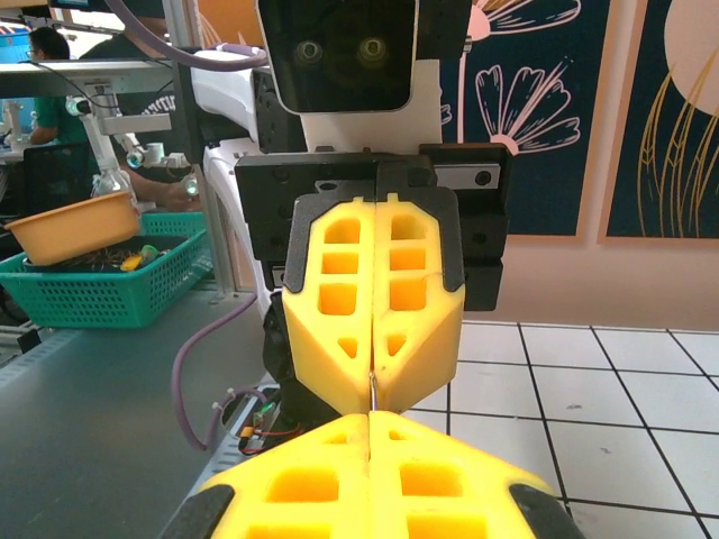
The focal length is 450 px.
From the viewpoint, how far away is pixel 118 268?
2.158 ft

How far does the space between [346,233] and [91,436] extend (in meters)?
0.485

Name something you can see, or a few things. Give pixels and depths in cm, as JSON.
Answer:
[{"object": "green basket", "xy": [90, 288], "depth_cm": 64.0}]

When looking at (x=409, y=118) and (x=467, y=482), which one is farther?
(x=409, y=118)

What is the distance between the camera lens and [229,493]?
62mm

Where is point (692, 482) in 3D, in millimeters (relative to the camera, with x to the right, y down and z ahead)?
(296, 185, 390)

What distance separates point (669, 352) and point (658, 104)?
0.326 meters

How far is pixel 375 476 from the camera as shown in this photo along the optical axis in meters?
0.066

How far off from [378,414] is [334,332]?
0.031m

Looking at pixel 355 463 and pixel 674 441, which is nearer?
pixel 355 463

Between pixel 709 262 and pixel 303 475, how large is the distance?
773mm

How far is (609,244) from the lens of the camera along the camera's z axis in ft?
2.165

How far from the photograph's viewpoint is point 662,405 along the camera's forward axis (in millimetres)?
479

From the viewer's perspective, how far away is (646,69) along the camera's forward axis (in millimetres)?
570

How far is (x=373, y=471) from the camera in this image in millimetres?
67

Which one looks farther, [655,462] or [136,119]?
[136,119]

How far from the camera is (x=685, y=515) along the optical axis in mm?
361

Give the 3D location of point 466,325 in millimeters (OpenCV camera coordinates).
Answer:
(159, 75, 658)
